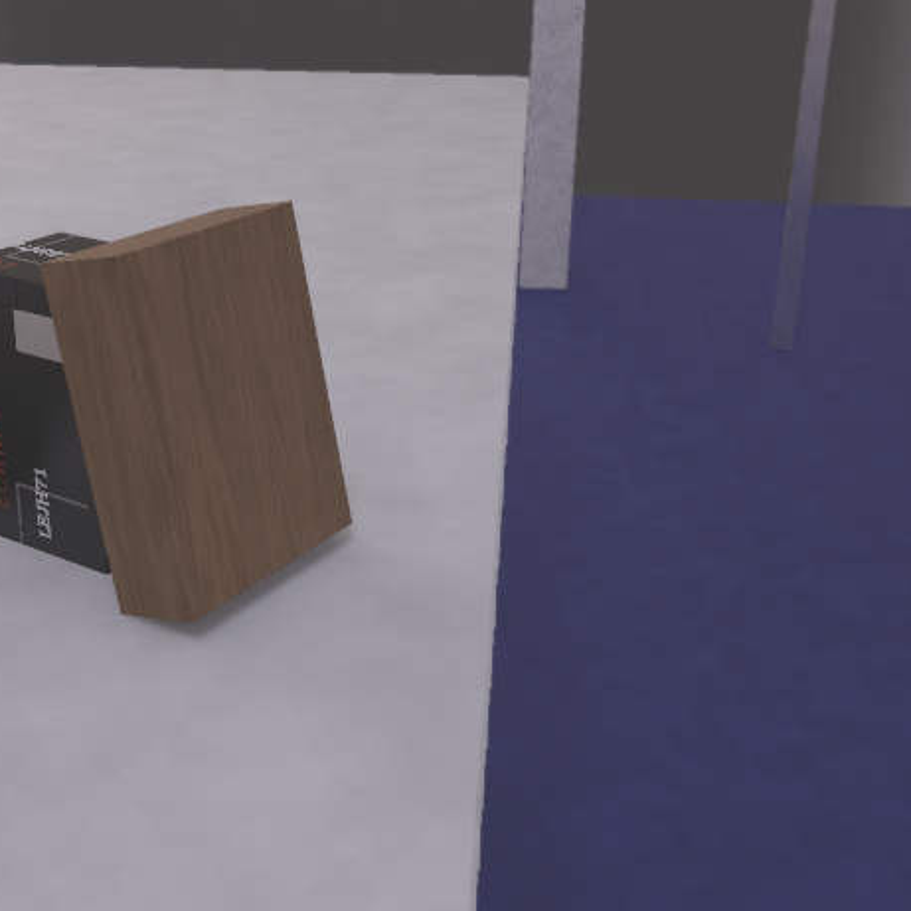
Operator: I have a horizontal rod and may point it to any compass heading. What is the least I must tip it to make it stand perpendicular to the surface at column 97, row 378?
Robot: roughly 0°
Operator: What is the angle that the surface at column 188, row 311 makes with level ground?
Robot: roughly 77°
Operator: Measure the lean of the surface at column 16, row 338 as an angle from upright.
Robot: roughly 0°
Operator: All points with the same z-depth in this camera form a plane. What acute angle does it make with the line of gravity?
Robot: roughly 23°
